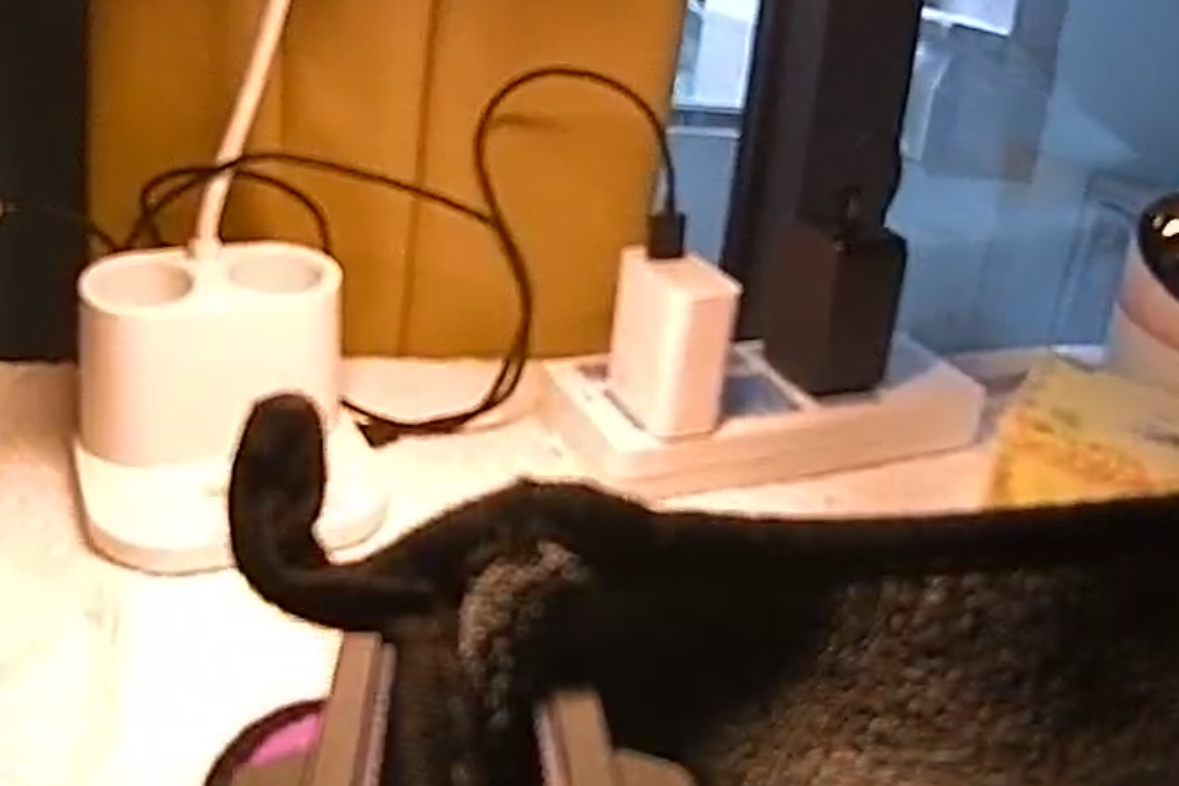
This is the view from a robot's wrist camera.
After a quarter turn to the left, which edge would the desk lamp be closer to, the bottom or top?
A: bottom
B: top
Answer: A
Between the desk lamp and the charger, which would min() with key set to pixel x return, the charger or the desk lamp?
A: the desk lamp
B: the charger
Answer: A
